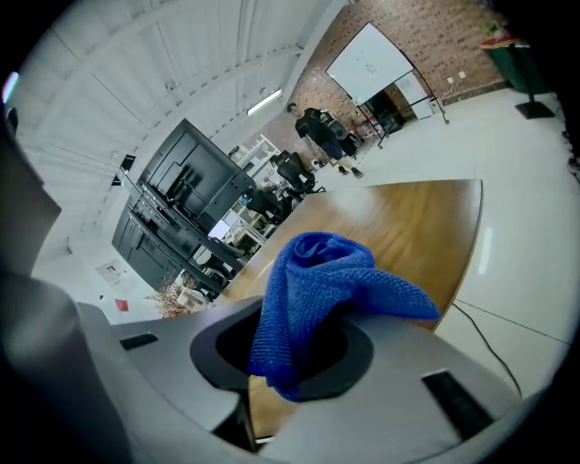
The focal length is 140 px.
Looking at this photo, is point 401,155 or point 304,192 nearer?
point 401,155

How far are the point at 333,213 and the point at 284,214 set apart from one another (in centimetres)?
215.7

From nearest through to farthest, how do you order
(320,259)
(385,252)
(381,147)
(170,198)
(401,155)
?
(320,259)
(385,252)
(170,198)
(401,155)
(381,147)

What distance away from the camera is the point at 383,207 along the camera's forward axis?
0.673 feet

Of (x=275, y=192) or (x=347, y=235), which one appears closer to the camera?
(x=347, y=235)

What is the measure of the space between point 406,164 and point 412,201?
76.35 inches

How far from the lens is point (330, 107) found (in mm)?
2654

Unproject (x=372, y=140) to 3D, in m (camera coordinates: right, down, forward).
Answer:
(1.950, -2.056, 2.524)

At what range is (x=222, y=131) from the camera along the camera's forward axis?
3005 mm

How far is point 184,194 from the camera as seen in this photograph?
0.726 metres

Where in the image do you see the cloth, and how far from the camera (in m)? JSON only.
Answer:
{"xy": [318, 291], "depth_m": 0.075}

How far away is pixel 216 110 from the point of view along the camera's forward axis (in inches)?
83.09

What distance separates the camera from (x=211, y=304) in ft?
1.541

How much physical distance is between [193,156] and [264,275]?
33.39 inches

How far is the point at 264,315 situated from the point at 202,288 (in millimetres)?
3030

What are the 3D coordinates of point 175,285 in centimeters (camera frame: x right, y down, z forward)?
(-47.0, 23.1, 46.1)

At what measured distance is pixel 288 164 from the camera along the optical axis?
222.0 centimetres

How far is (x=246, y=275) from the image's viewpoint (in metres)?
0.520
